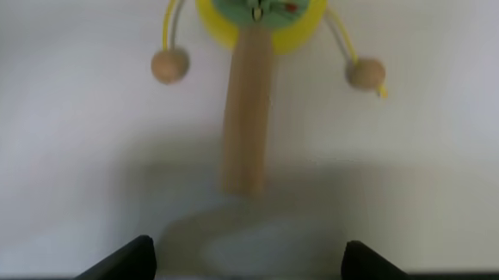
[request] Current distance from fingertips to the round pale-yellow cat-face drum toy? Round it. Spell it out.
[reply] Eight centimetres
